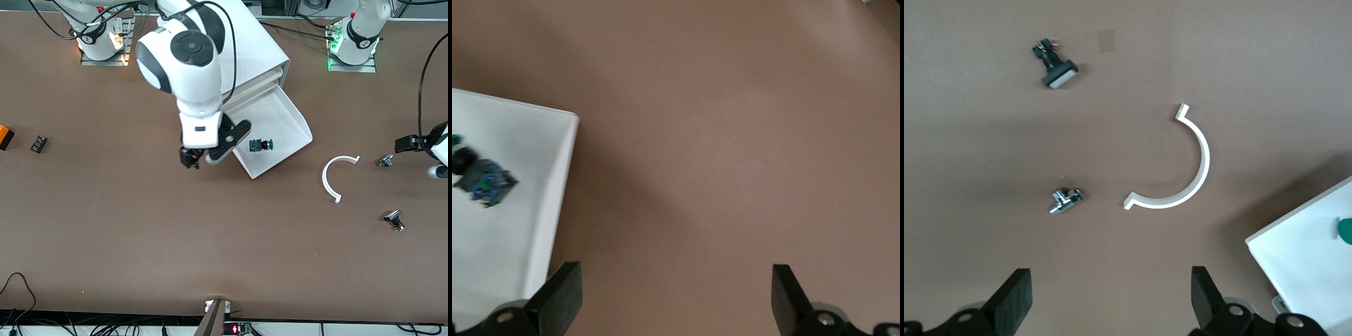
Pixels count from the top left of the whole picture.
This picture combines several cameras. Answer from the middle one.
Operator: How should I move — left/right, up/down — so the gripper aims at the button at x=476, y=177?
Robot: 240 mm to the left / 11 mm up
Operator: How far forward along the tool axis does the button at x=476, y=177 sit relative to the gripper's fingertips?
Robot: ~202 mm
